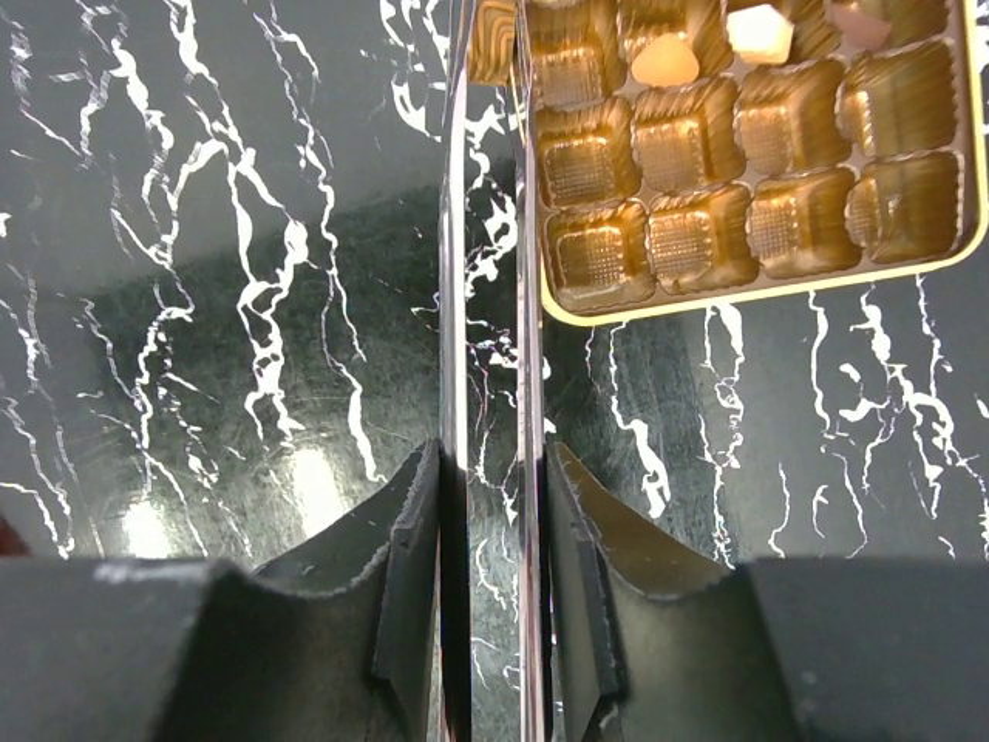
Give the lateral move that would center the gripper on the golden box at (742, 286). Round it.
right 4 inches
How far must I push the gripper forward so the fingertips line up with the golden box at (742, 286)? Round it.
4 inches
